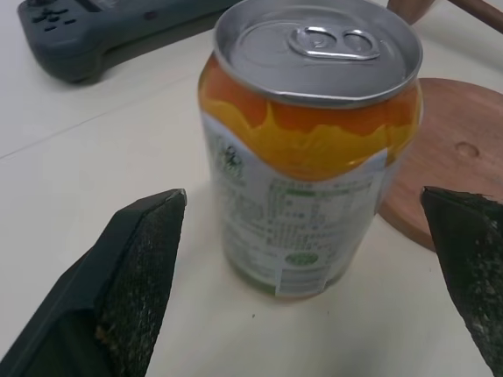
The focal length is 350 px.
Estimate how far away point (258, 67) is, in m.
0.09
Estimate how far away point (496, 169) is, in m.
0.20
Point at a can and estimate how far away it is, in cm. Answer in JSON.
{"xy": [311, 103], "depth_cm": 8.1}
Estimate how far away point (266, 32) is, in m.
0.10
